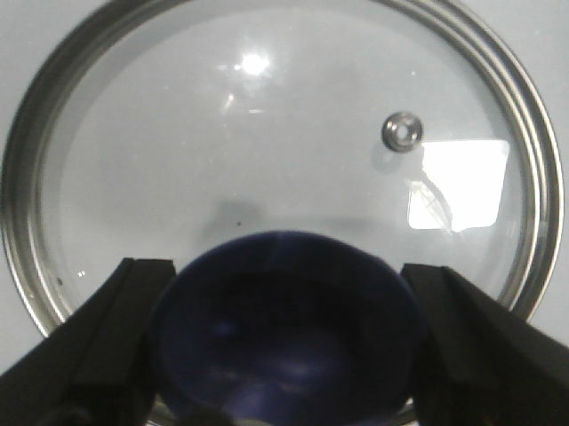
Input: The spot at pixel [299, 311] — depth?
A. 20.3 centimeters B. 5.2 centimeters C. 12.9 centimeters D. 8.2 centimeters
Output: D
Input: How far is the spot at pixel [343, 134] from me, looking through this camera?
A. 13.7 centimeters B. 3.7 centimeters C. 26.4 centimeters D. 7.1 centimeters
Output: A
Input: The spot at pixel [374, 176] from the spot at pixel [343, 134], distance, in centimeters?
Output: 1.8 centimeters
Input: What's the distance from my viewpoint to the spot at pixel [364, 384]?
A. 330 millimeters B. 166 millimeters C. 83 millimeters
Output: C
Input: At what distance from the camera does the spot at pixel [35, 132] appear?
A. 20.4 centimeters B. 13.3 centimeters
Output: B
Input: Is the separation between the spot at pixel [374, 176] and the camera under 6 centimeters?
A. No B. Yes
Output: A
